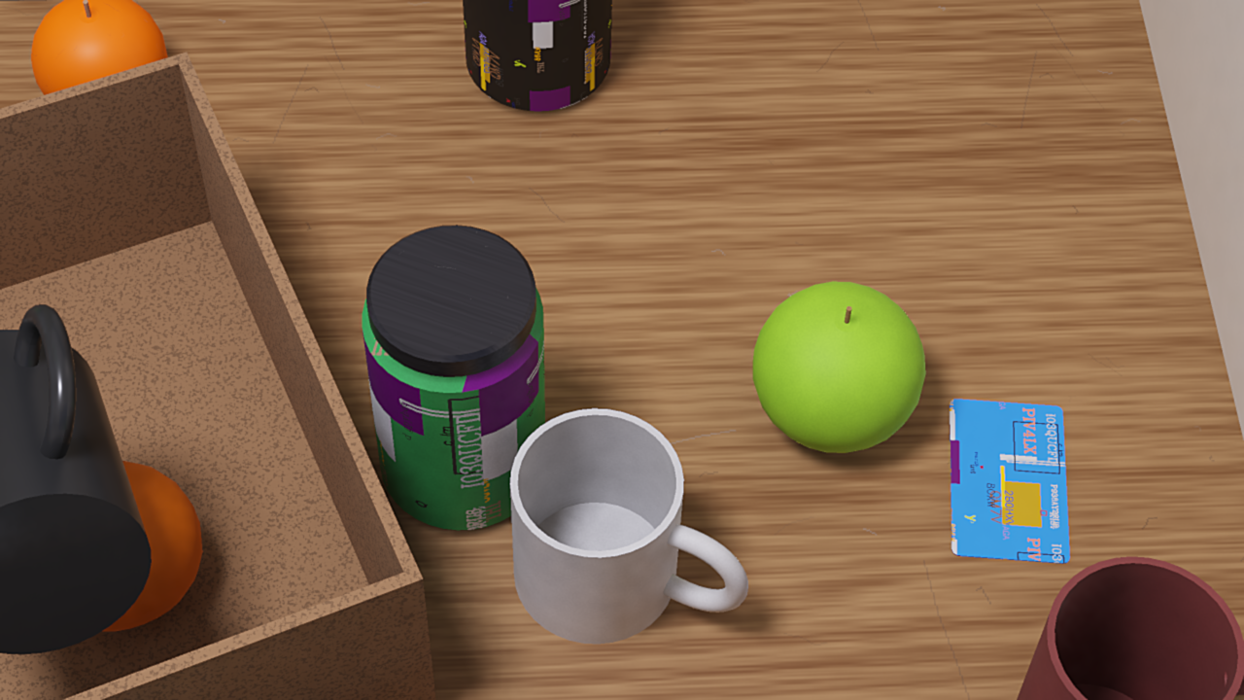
(1) In terms of depth, which comes first from the camera: the mug near (60, 497) or the card near (1008, 481)?
Solution: the mug
(2) The jar near (453, 371): less than 40 cm from camera?
Solution: no
(3) Estimate how far from the lens the spot at (1067, 352) is.
Solution: about 109.1 cm
